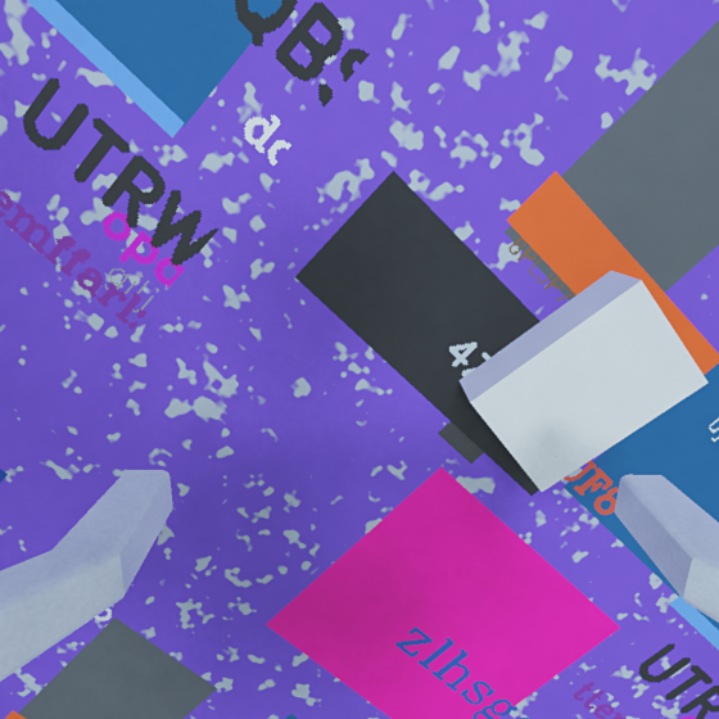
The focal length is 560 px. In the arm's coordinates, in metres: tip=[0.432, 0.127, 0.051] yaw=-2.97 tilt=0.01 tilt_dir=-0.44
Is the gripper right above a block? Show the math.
Block: pixel (583, 379)
Where the gripper would land: (382, 379)
Error right in the image ≈ 0.059 m
Error up in the image ≈ 0.008 m
Image right, in the arm's axes = (cos(yaw), sin(yaw)) = (cos(-2.97), sin(-2.97)) = (-0.985, -0.171)
Image up, in the arm's axes = (-sin(yaw), cos(yaw)) = (0.171, -0.985)
Move = error right × image right + error up × image up = 0.059 × (-0.985, -0.171) + 0.008 × (0.171, -0.985) = (-0.057, -0.018) m
Target = tip + move = (0.432, 0.127) + (-0.057, -0.018) = (0.375, 0.109) m
Distance to move = √((-0.057)² + (-0.018)²) = 0.060 m
Lined up (within 0.02 m)? 0.060 ≥ 0.02, so no
